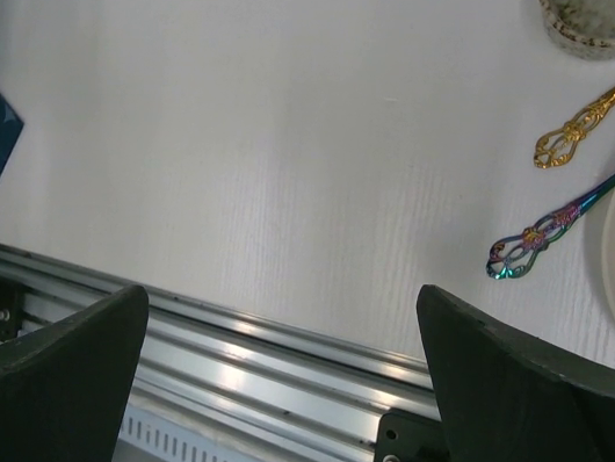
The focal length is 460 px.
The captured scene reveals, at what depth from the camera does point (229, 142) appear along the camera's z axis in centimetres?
36.8

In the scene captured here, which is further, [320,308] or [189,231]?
[189,231]

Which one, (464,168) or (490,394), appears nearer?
(490,394)

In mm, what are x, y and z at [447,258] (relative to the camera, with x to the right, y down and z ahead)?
(92, 18, 302)

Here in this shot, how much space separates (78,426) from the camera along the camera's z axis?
0.321ft

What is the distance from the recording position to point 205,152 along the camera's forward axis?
1.240ft

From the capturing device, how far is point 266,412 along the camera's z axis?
14.43 inches

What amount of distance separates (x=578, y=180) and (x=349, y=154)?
0.142 meters

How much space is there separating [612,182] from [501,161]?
0.194 ft

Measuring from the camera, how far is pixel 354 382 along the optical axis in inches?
13.10

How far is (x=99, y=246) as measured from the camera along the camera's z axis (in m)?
0.439

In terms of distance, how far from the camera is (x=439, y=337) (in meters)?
0.130

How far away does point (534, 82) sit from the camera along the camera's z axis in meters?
0.274

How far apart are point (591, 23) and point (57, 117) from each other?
460 millimetres

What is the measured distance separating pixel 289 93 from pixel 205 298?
183 mm

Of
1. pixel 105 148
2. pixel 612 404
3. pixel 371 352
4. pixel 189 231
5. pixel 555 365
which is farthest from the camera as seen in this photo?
pixel 105 148

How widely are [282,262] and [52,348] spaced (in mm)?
268

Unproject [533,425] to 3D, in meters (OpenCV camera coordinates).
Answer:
(0.040, 0.035, 0.082)

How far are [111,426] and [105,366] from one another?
0.018m

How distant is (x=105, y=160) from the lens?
0.429m

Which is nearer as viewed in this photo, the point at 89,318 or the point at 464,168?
the point at 89,318

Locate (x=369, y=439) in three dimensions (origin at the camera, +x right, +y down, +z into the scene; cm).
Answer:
(4.5, 15.1, 33.0)

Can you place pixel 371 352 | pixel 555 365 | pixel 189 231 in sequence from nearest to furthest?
pixel 555 365, pixel 371 352, pixel 189 231
